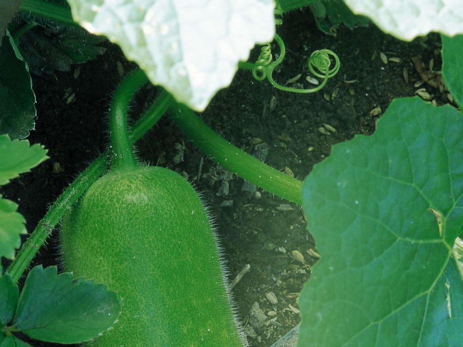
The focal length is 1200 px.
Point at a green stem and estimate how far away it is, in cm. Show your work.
Pixel: (78, 192)
Edge pixels: (7, 272), (168, 93)
Apparent size = √((168 - 7)² + (272 - 93)²) = 241 px
Real size ≈ 12.7 cm
Distance = focal length × real size / apparent size = 1200 × 12.7 / 241 = 63.2 cm
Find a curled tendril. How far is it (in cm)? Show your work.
Pixel: (271, 62)
Edge pixels: (239, 64), (338, 69)
Apparent size = √((338 - 239)² + (69 - 64)²) = 99 px
Real size ≈ 5.7 cm
Distance = focal length × real size / apparent size = 1200 × 5.7 / 99 = 69.1 cm
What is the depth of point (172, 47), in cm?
47.5
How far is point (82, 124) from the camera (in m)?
0.701
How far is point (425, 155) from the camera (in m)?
0.562
